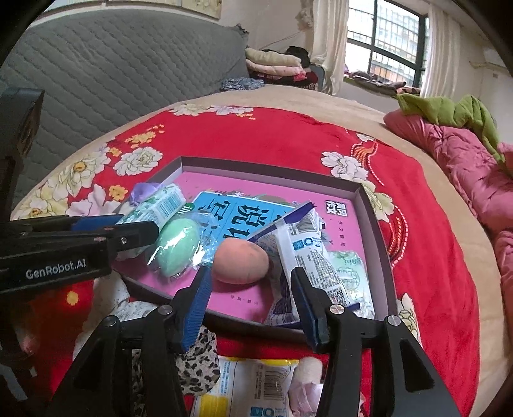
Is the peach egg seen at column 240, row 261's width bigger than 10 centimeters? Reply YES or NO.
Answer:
NO
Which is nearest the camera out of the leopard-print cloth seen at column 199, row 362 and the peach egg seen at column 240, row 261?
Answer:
The closer one is the leopard-print cloth.
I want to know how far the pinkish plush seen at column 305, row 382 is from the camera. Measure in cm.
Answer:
10.2 centimeters from the camera.
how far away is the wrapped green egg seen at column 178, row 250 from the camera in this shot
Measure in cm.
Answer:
16.2 centimeters, roughly.
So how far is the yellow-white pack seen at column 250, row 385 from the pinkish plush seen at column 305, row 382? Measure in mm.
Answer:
My estimate is 39 millimeters.
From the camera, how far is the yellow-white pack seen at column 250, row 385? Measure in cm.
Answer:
Somewhere near 10.4 centimeters.
